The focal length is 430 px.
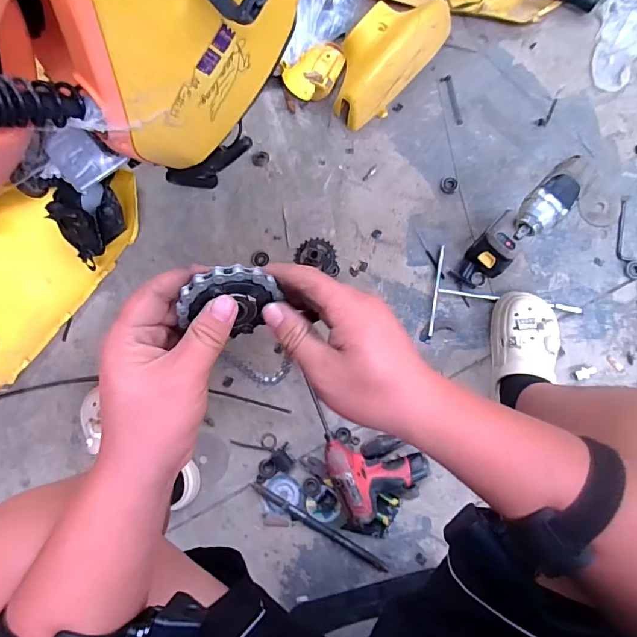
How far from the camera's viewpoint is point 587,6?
94.1 centimetres

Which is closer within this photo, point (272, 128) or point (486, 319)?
point (486, 319)

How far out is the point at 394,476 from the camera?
77.9 centimetres

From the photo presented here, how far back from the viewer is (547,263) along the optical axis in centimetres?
87.5

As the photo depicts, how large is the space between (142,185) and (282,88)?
1.229 ft

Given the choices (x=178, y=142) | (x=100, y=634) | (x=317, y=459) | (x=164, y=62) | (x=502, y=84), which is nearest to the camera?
(x=100, y=634)

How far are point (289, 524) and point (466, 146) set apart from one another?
0.863 meters

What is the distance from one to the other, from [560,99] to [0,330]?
1.296 m

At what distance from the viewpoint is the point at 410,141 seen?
0.933 m

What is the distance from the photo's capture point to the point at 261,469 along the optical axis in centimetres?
83.7

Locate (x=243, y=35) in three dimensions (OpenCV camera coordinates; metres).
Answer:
(-0.094, -0.357, 0.554)

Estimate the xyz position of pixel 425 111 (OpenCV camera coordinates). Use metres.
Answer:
(0.236, -0.453, 0.946)

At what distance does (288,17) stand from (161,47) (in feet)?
0.693

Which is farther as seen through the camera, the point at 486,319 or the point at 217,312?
the point at 486,319

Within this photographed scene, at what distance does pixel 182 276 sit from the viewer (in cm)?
27.7

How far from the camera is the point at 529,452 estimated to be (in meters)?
0.241

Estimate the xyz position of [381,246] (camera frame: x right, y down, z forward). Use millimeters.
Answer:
(132, -149, 896)

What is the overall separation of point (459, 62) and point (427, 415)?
972 millimetres

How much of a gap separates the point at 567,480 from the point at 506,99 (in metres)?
0.947

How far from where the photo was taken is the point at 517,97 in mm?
939

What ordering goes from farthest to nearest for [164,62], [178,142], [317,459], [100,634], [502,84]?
[502,84] > [317,459] > [178,142] > [164,62] > [100,634]

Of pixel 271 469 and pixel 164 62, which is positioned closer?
pixel 164 62

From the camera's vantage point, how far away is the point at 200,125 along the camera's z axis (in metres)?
0.634
